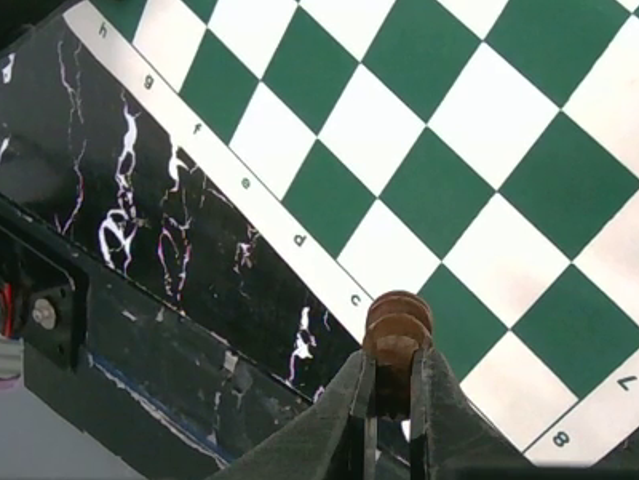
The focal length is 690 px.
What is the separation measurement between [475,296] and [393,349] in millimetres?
118

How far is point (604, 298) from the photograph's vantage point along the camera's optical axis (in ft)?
0.741

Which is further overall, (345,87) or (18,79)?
(18,79)

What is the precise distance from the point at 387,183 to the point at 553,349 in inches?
3.57

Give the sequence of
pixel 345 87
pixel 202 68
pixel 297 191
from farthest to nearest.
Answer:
pixel 202 68, pixel 297 191, pixel 345 87

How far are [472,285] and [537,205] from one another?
1.64 inches

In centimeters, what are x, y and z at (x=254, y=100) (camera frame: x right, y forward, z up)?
(-2.6, 31.0, 5.9)

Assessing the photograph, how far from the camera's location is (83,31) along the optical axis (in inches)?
14.63

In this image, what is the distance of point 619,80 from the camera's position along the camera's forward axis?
0.209 meters

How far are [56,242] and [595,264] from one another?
32.2 centimetres

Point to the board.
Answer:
[583,103]

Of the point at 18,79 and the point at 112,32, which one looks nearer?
the point at 112,32

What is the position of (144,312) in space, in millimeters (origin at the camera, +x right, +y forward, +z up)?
(-94, 399, -41)

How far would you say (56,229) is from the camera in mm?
431

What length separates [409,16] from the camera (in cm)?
25.3

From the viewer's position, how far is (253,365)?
35.2 centimetres

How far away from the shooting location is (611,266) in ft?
0.729

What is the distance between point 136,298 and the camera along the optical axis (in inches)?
15.75
